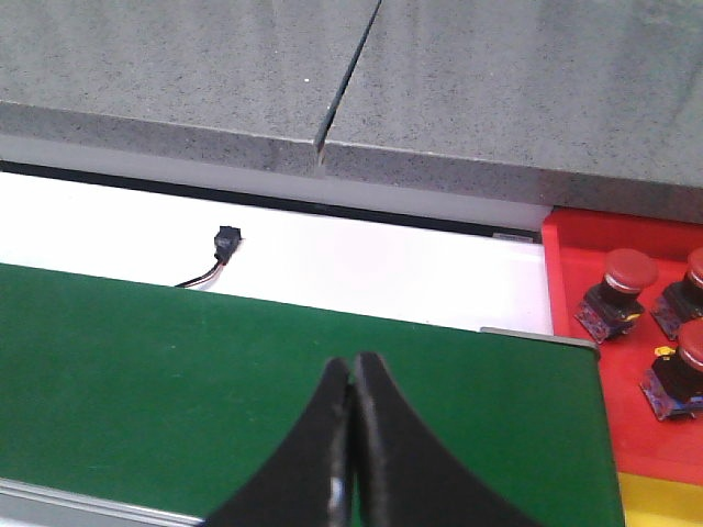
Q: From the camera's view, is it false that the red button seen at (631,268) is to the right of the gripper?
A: no
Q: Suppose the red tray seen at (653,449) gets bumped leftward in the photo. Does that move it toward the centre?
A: yes
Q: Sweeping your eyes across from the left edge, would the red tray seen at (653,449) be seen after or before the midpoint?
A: after
